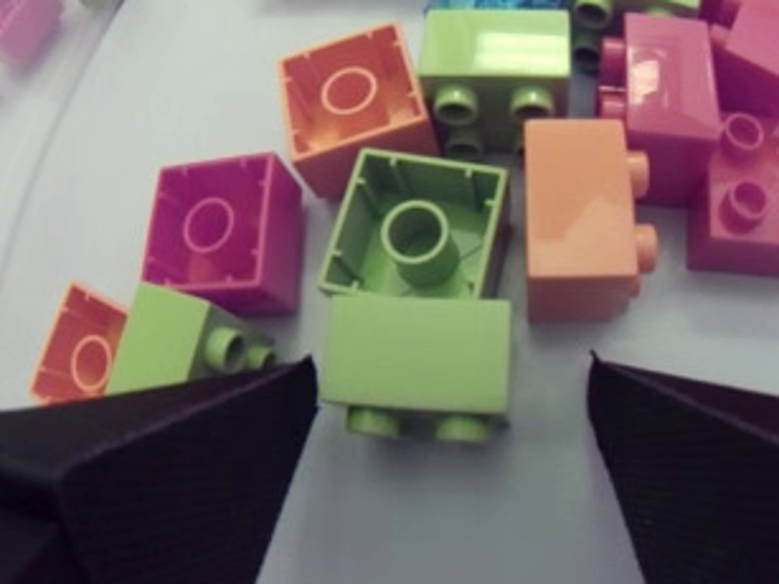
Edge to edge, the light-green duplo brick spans 2 cm.
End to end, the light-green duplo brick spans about 3 cm.
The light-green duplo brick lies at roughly 9 cm from the camera.
